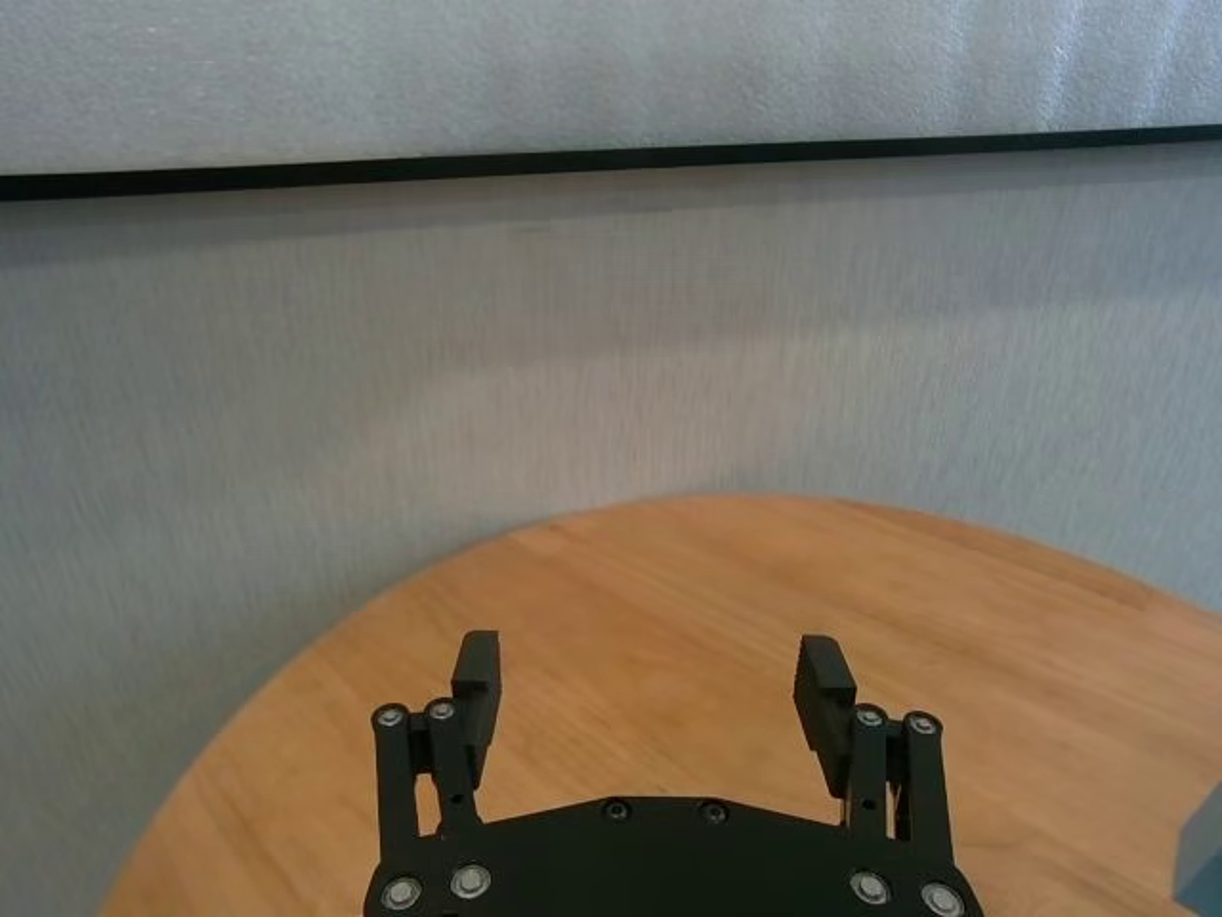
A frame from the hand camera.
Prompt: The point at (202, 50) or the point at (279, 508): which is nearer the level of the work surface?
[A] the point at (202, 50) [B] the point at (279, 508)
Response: B

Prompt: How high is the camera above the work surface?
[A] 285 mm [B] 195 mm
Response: A

